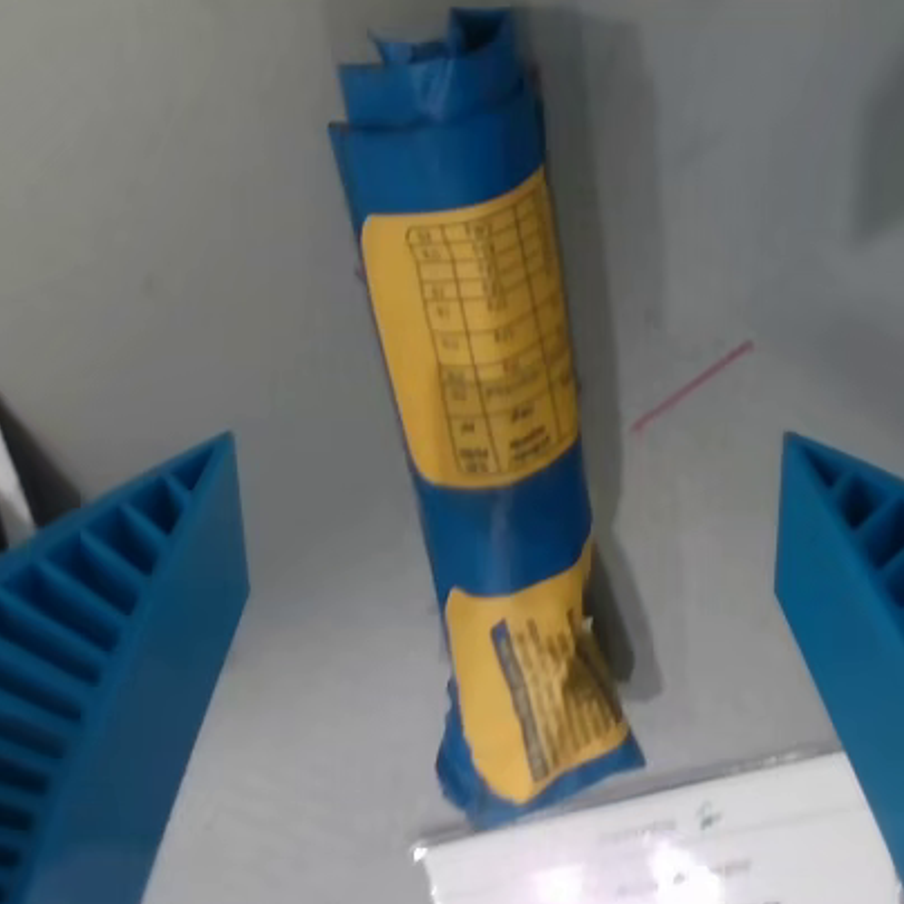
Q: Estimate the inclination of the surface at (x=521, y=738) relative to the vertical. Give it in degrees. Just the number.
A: 85
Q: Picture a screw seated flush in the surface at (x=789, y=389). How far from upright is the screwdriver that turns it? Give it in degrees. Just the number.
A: 0
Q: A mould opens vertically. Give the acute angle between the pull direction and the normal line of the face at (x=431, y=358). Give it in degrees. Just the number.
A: 27
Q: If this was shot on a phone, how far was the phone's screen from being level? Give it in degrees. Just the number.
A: 24
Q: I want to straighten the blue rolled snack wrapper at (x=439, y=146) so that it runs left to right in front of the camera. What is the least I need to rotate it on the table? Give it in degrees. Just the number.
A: 79
